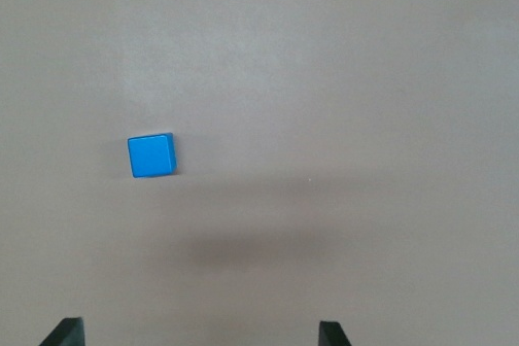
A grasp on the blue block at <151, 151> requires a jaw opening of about 5.5 centimetres.
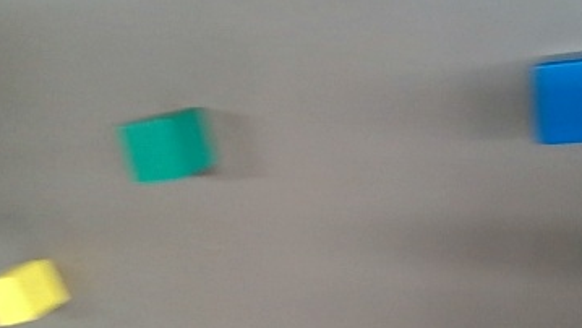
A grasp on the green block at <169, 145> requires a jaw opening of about 4.9 centimetres.
